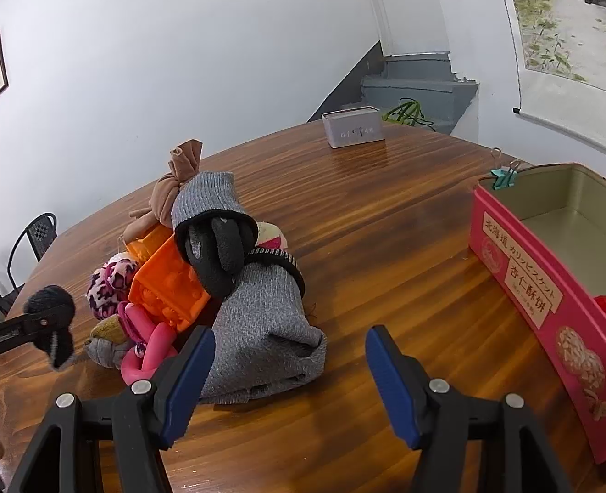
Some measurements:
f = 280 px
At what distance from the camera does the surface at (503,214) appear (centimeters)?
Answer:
15 cm
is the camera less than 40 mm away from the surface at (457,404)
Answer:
no
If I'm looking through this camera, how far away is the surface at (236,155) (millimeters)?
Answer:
651 mm
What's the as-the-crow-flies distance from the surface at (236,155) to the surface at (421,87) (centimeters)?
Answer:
124 cm
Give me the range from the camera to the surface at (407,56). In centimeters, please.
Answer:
154 cm
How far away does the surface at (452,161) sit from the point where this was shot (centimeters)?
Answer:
37 cm
